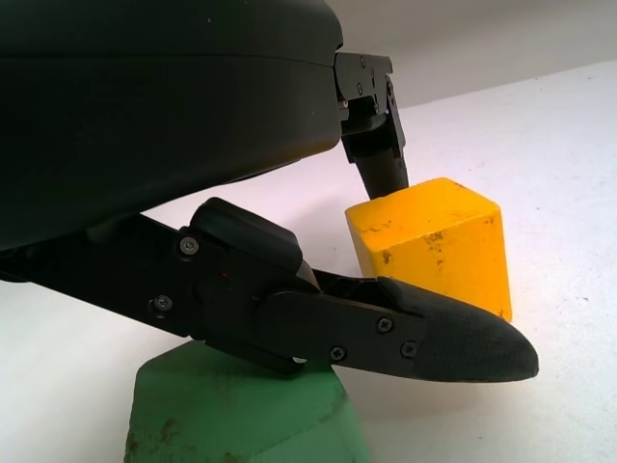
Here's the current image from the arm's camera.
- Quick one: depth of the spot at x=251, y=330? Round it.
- 0.08 m.
